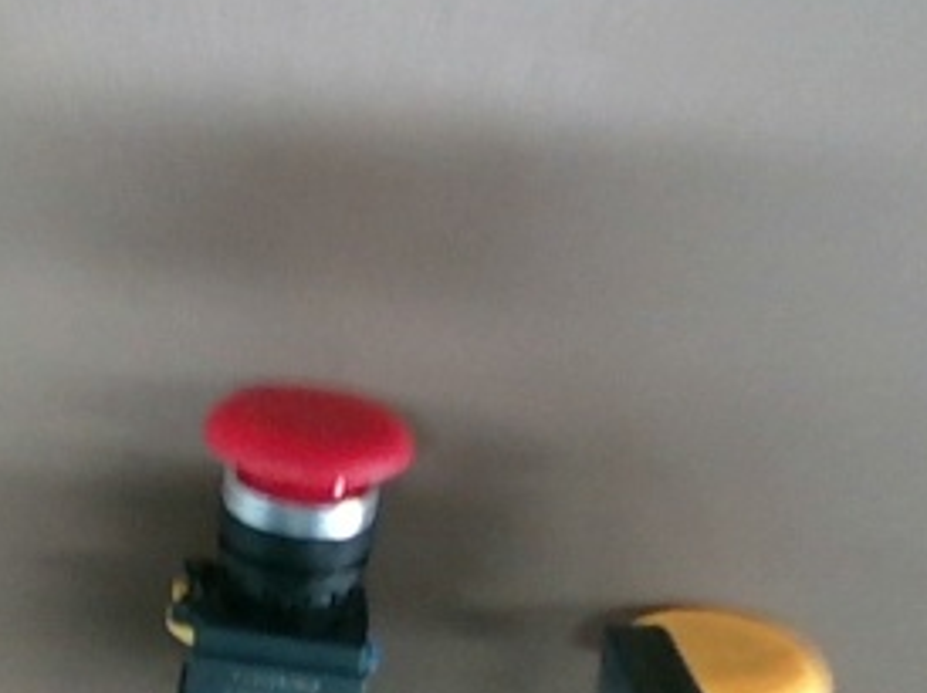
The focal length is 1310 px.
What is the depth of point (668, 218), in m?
0.236
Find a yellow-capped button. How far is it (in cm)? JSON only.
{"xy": [739, 674], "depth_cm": 22.7}
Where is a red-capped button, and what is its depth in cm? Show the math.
Location: (309, 444)
Edge pixels: (204, 434), (412, 457)
Apparent span = √((412 − 204)² + (457 − 434)²) = 209 px
Actual span ≈ 3.5 cm
Depth = focal length × actual span ÷ apparent span = 1310 × 3.5 ÷ 209 = 21.9 cm
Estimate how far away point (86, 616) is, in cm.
25.1
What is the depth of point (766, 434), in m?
0.241
